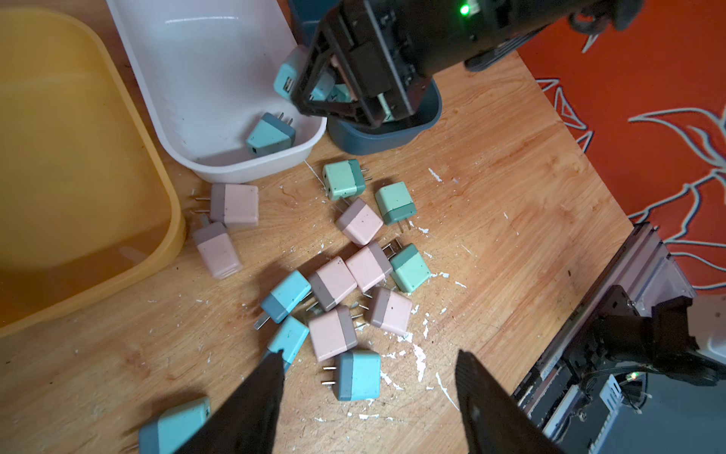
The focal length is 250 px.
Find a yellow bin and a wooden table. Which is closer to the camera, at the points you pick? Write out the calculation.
Yellow bin: pixel (78, 157), depth ≈ 25.3 cm
Wooden table: pixel (510, 196), depth ≈ 43.8 cm
Compare the depths: 25.3 < 43.8
Closer: yellow bin
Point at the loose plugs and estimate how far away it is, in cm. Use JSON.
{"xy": [332, 282], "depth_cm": 27.7}
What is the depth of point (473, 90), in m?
0.481
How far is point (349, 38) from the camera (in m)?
0.142
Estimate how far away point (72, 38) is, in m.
0.239
